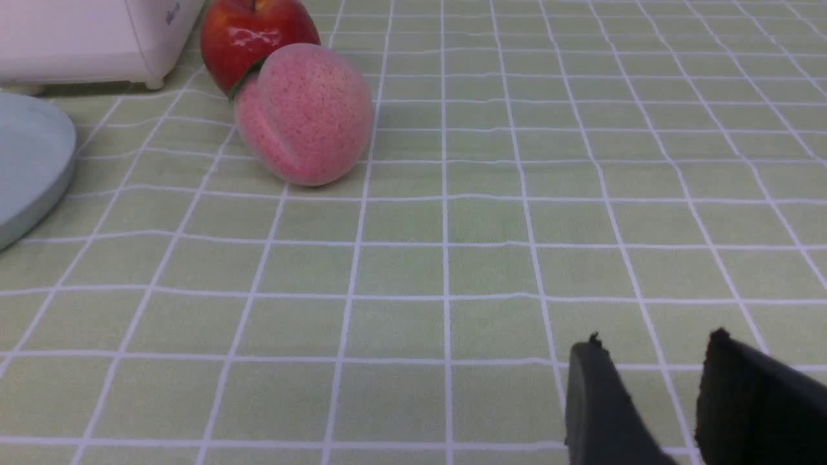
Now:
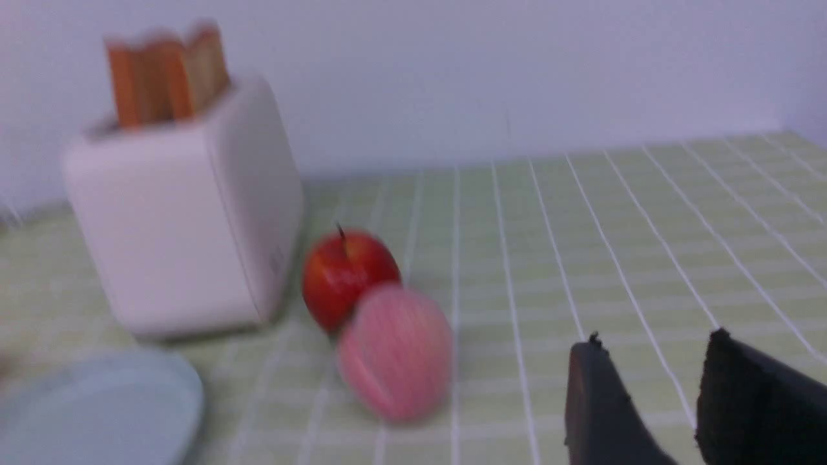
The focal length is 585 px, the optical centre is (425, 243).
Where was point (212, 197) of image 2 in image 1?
out of view
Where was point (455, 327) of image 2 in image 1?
[377, 105]
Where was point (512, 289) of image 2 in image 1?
[445, 76]
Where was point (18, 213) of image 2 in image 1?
out of view
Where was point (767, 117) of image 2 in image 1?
out of view
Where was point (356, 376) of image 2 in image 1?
[257, 130]
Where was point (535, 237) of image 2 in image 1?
[477, 27]
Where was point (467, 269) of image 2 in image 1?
[398, 52]
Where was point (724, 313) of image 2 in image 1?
[662, 118]
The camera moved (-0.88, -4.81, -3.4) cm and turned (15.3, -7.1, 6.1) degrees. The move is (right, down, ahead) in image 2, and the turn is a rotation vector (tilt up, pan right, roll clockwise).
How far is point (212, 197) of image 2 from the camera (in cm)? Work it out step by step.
Same point in image 1: out of view, so can't triangulate
Estimated depth ≈ 43.1 cm
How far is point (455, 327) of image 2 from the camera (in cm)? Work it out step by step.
Same point in image 1: (377, 105)
Lens distortion: small
Corrected for the turn = (377, 105) rotated by (-15.3, 7.1, -6.1) degrees = (444, 266)
Disparity in y = 266 - 327 = -61 px
Pixels from centre = 266 - 243 = 23 px
Depth = (focal length × move down - pixels from centre × move ahead) / disparity = (585 × (-4.81) - 23 × (-3.4)) / (-61) = (-2813.85 - (-78.2)) / (-61) = -2735.65 / (-61) = 44.8 cm
